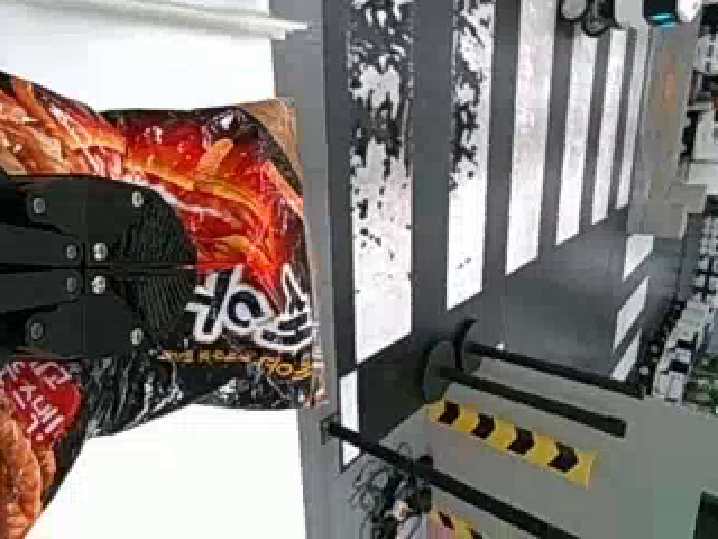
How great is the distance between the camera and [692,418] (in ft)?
7.753

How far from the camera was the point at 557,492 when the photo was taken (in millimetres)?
2179

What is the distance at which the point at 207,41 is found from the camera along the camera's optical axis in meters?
0.449

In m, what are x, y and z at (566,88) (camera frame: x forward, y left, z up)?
(3.370, -1.430, 1.251)

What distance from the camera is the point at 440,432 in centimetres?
252.8

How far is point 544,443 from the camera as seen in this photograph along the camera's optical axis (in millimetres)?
2202

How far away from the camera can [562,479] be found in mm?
2149

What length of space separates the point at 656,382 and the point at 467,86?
7.513m

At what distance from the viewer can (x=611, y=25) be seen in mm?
3063

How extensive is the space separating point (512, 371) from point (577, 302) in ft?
6.800

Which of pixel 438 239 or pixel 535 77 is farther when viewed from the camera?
pixel 535 77

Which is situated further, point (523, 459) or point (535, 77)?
point (535, 77)

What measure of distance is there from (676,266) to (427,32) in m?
10.149

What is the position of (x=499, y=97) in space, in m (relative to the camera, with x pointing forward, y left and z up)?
(2.600, -0.745, 0.918)

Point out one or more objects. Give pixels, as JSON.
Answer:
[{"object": "crinkled snack bag", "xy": [243, 203]}]

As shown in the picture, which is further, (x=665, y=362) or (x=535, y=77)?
(x=665, y=362)

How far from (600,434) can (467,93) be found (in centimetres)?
171.3

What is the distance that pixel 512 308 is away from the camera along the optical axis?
326.7 centimetres
